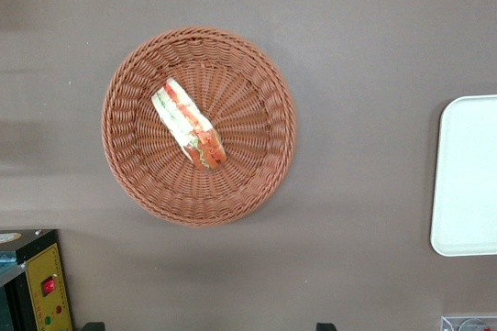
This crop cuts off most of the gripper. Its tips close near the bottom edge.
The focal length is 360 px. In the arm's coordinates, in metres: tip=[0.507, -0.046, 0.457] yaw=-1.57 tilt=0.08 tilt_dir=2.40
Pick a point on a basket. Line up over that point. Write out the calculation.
Basket: pixel (247, 173)
Where the gripper would land: (244, 188)
Offset right in the picture ≈ 0.003 m
Offset up in the picture ≈ 0.023 m
Picture right, in the arm's axes = (cos(yaw), sin(yaw)) = (cos(-1.57), sin(-1.57)) = (0.001, -1.000)
Picture up, in the arm's axes = (-sin(yaw), cos(yaw)) = (1.000, 0.001)
Move = offset right · picture right + offset up · picture up = 0.003 · (0.001, -1.000) + 0.023 · (1.000, 0.001) = (0.023, -0.003) m
Target = tip + move = (0.507, -0.046) + (0.023, -0.003) = (0.530, -0.049) m
Distance to move = √(0.023² + (-0.003)²) = 0.023 m
Lined up to begin with (within 0.02 m)? 0.023 ≥ 0.02, so no
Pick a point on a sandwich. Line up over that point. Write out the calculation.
Sandwich: pixel (188, 124)
Where the gripper would land: (244, 188)
Offset right in the picture ≈ -0.072 m
Offset up in the picture ≈ 0.101 m
Picture right, in the arm's axes = (cos(yaw), sin(yaw)) = (cos(-1.57), sin(-1.57)) = (0.001, -1.000)
Picture up, in the arm's axes = (-sin(yaw), cos(yaw)) = (1.000, 0.001)
Move = offset right · picture right + offset up · picture up = -0.072 · (0.001, -1.000) + 0.101 · (1.000, 0.001) = (0.101, 0.072) m
Target = tip + move = (0.507, -0.046) + (0.101, 0.072) = (0.608, 0.026) m
Distance to move = √(0.101² + 0.072²) = 0.124 m
Lined up to begin with (within 0.02 m)? 0.124 ≥ 0.02, so no
